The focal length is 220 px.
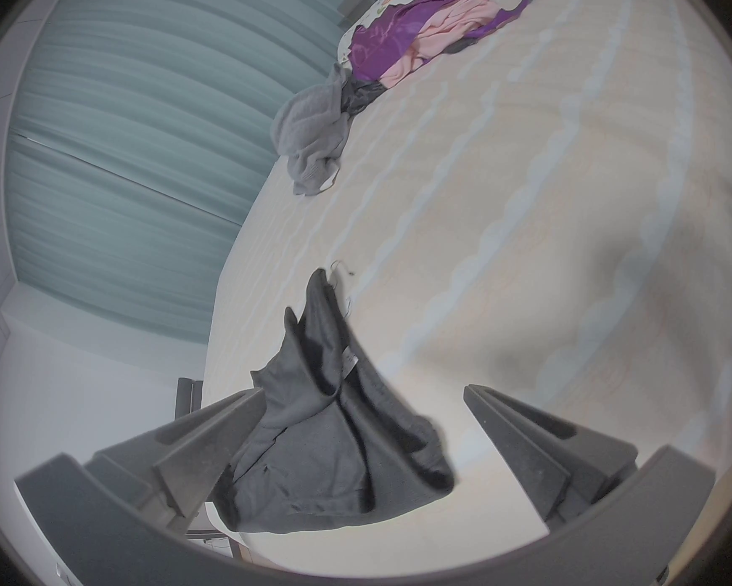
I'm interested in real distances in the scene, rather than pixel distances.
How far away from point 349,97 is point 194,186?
1.41 meters

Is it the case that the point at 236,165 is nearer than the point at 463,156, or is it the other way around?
the point at 463,156

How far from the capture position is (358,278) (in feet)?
0.69

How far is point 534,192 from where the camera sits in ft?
0.35

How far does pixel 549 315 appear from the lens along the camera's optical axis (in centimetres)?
9.0

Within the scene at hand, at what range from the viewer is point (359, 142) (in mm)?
300

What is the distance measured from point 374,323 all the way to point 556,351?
127mm

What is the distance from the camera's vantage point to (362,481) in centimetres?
12.5

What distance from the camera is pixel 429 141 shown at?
18.3 cm

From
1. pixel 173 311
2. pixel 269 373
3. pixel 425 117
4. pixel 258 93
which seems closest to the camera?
pixel 425 117

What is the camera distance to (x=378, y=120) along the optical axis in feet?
0.91

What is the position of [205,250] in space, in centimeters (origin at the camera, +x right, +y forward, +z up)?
(-127.7, 146.4, 33.2)

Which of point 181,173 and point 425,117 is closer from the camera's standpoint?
point 425,117

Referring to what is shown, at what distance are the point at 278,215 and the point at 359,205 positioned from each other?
364 mm

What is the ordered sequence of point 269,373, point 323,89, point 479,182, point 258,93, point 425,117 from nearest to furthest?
1. point 479,182
2. point 425,117
3. point 269,373
4. point 323,89
5. point 258,93

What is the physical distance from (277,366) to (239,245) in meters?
0.99

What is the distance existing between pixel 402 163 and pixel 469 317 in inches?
6.85

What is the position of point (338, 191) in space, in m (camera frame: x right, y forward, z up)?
(-0.040, 0.295, 0.147)

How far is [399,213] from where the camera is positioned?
18.9cm

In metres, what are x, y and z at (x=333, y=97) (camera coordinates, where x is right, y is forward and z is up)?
(-0.059, 0.320, 0.367)

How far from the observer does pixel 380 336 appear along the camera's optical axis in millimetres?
170

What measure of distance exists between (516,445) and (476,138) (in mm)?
201

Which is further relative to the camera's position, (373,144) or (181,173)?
(181,173)
